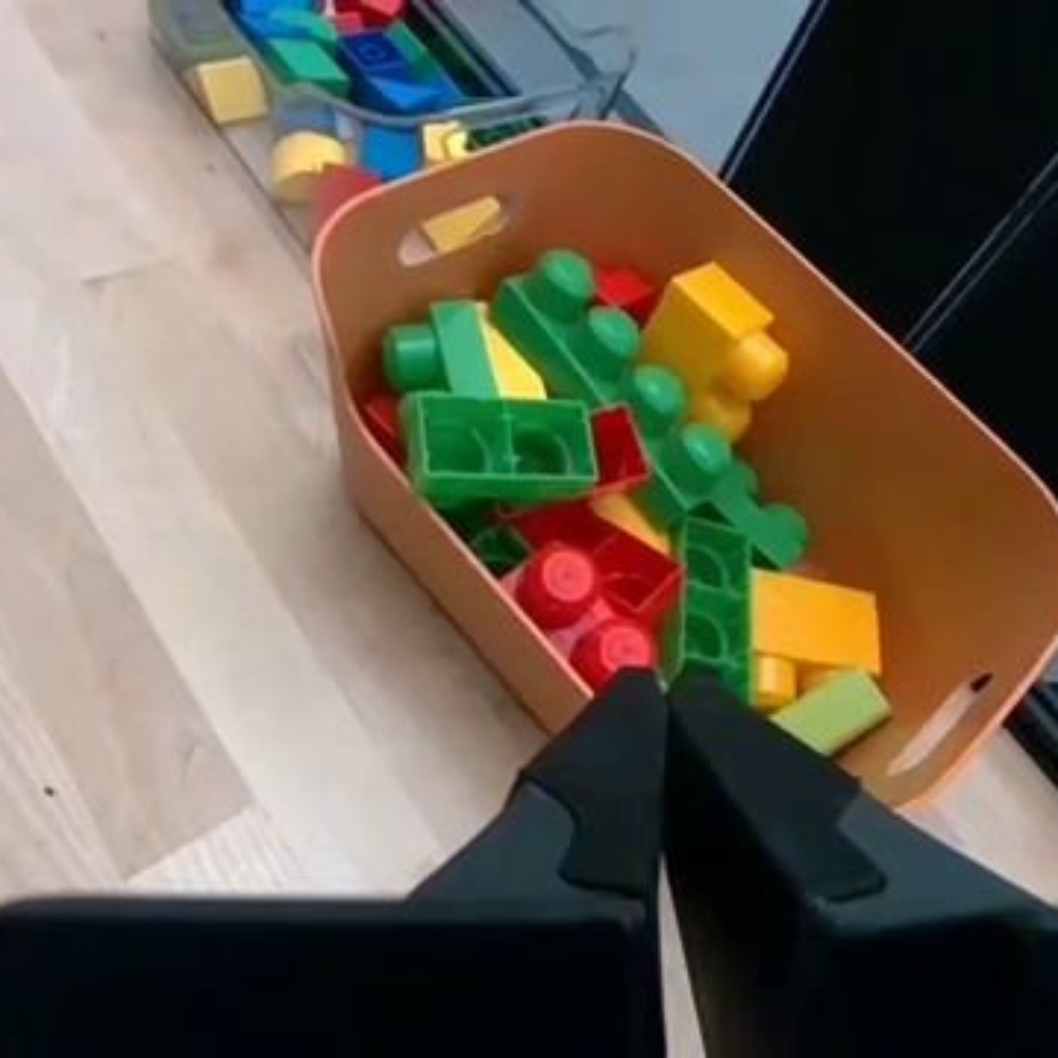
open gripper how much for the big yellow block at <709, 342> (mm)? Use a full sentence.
In reality, the big yellow block at <709, 342> is 58 millimetres wide.
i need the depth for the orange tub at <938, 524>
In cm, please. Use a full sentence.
The distance from the camera to the orange tub at <938, 524> is 38.7 centimetres.
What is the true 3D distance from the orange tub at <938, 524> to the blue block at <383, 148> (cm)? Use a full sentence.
A string stretched from the orange tub at <938, 524> to the blue block at <383, 148> would measure 33.0 centimetres.
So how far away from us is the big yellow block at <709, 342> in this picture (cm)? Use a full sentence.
The distance from the camera to the big yellow block at <709, 342> is 39.7 centimetres.
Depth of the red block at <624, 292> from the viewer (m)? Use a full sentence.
The camera sees the red block at <624, 292> at a depth of 0.425 metres.
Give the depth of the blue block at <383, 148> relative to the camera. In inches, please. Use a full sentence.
The blue block at <383, 148> has a depth from the camera of 19.2 inches.
